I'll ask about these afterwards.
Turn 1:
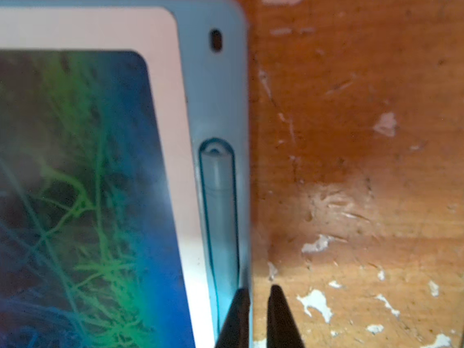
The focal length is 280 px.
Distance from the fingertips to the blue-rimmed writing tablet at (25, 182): 8.5 cm.
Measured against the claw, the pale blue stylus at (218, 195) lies left.
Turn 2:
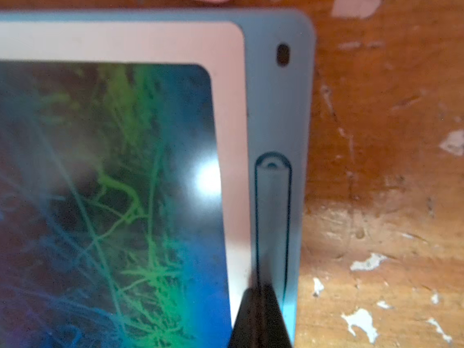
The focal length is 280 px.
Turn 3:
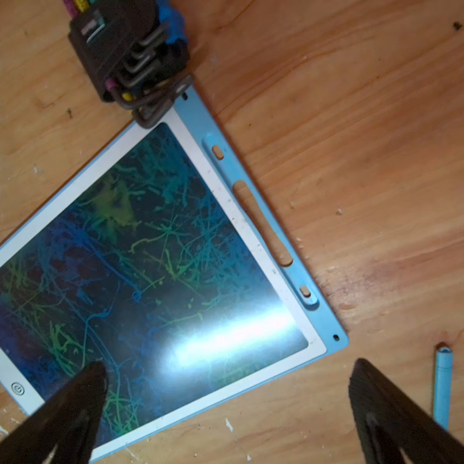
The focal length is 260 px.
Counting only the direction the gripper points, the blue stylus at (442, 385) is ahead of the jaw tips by 4.7 cm.
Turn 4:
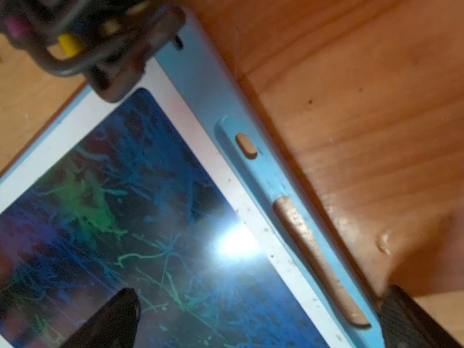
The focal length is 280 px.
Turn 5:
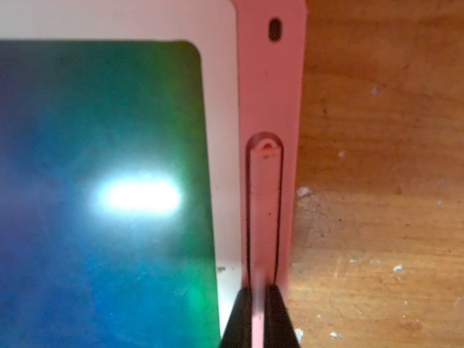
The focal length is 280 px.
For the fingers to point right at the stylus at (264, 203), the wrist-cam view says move up.
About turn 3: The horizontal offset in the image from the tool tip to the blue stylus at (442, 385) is 13.7 cm to the right.
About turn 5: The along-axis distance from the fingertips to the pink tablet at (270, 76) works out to 0.7 cm.
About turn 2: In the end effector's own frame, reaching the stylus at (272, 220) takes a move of 0.3 cm to the right, 3.2 cm up and 0.3 cm forward.
